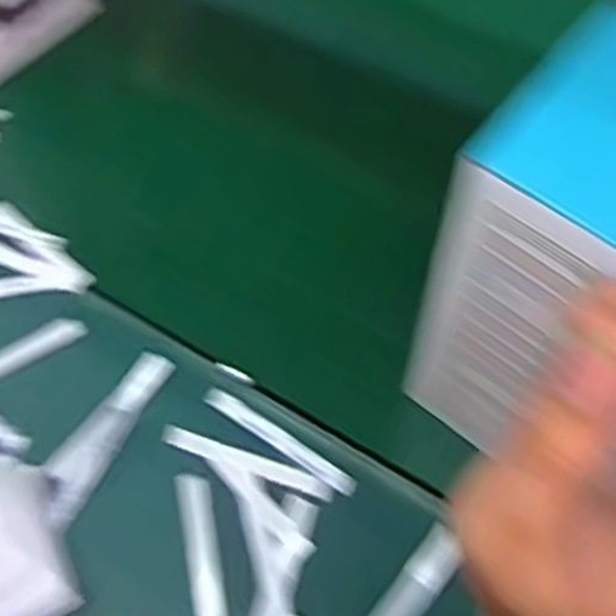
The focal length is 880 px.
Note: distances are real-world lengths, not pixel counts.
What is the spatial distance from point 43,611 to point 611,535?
32.6 cm

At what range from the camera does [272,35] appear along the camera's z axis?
2.458 ft

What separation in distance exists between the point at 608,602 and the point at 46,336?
39.3 centimetres

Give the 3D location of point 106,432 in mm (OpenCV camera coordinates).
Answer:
(-115, 69, 506)

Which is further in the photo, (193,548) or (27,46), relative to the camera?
(27,46)

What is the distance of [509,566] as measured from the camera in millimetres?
235

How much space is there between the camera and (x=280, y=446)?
0.511m

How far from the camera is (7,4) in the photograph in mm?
594

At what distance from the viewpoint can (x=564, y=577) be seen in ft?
0.751

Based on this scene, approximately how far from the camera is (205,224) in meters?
0.769

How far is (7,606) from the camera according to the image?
0.451 m

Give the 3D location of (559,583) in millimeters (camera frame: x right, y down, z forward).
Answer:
(60, 65, 230)

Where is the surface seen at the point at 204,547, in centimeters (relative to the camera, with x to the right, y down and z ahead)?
(-5.6, 12.3, 48.1)

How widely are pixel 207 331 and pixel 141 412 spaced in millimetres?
267

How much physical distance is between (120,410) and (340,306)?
0.297 m

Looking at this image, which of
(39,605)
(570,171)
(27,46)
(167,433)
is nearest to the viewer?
(570,171)

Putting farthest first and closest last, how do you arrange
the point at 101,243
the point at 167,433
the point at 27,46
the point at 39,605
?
the point at 101,243
the point at 27,46
the point at 167,433
the point at 39,605

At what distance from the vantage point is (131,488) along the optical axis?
49.4 centimetres

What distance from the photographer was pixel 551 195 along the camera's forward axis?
1.039 ft

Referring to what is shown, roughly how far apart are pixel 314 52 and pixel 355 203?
13.7 cm

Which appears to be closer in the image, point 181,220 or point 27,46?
point 27,46

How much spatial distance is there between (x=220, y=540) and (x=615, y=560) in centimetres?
29.5
